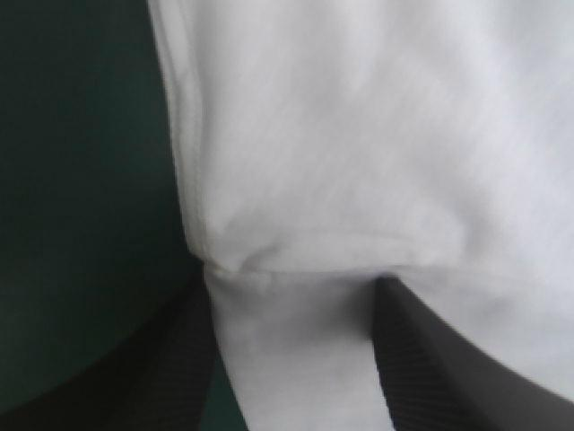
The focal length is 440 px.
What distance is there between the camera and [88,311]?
121 millimetres

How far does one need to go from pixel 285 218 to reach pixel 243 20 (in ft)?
0.15

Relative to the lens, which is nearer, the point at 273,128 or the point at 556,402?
the point at 556,402

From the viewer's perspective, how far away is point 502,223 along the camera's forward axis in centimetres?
11.1

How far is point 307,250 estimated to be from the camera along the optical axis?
0.359 ft

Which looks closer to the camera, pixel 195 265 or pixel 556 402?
pixel 556 402

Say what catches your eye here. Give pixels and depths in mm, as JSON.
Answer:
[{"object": "shirt", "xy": [377, 134], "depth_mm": 102}]

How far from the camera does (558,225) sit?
0.11 meters

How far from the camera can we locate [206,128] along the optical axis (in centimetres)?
9.9

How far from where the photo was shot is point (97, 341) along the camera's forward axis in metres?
0.12

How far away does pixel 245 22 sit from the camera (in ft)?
0.31

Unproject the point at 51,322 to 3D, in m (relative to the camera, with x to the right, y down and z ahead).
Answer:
(-0.064, 0.035, 0.122)

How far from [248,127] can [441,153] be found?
0.04 meters

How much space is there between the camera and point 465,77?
0.326ft

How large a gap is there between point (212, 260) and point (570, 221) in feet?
0.29

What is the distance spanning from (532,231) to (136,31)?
10.6 centimetres

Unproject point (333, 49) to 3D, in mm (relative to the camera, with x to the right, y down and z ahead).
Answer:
(10, -31, 96)

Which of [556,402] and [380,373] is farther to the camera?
[380,373]
